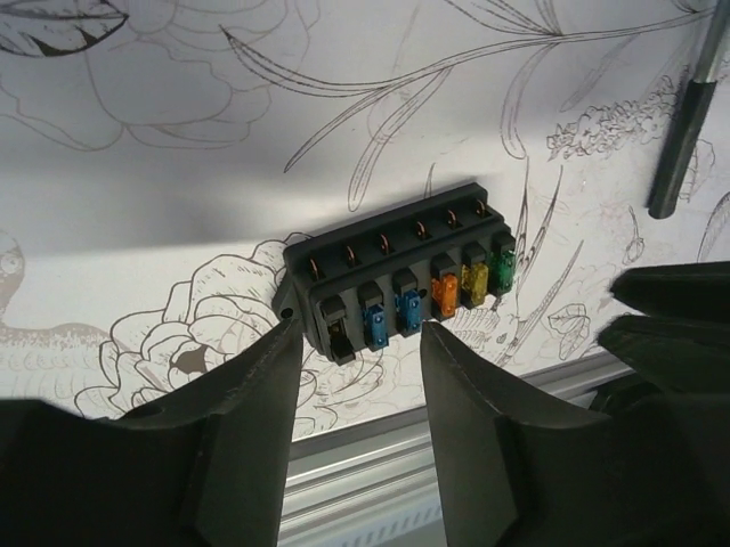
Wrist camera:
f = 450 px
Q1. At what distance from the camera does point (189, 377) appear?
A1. 19.3 centimetres

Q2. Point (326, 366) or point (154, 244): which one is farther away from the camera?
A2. point (326, 366)

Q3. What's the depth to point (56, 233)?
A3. 13.9 centimetres

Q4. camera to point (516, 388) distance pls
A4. 8.8 centimetres

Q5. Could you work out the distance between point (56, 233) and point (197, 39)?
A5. 7.4 centimetres

